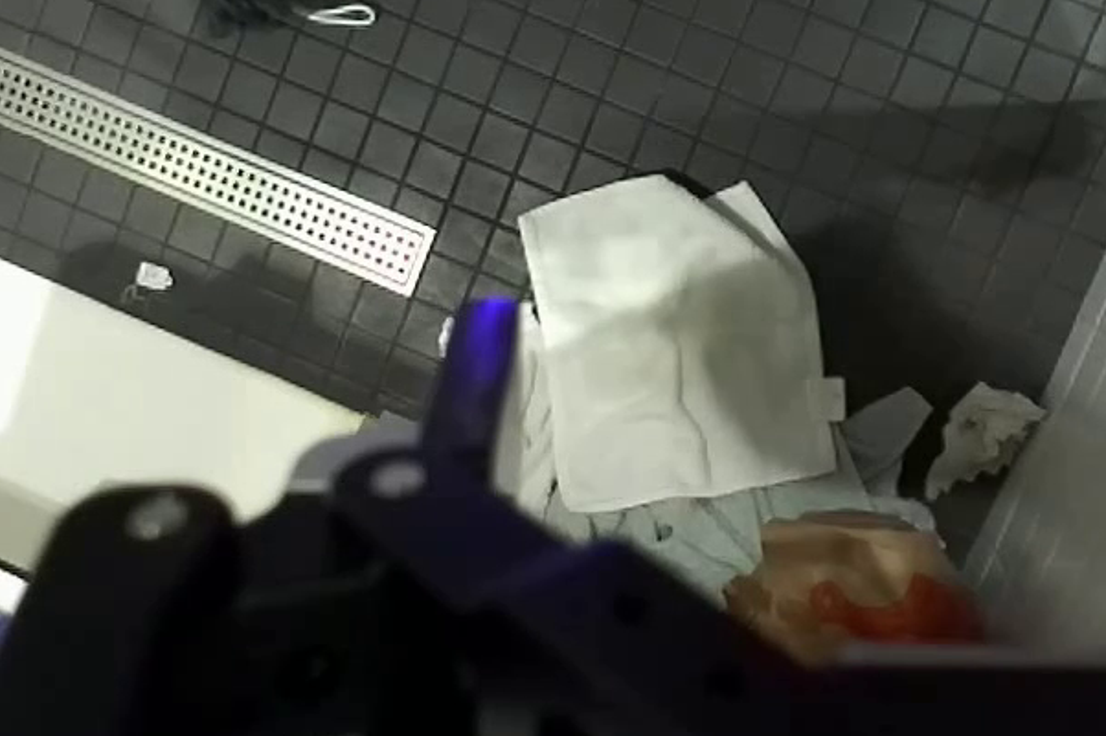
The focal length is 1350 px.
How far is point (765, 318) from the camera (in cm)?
130.4
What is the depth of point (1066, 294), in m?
1.318
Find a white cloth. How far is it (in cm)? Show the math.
Location: (680, 344)
Endpoints: (654, 177), (700, 495)
Span in the image = √((700 − 654)² + (495 − 177)²) = 321 px
True span ≈ 30.6 cm
Distance from the camera = focal length × true span / span in the image = 1350 × 30.6 / 321 = 128.7 cm
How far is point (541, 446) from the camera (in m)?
1.302
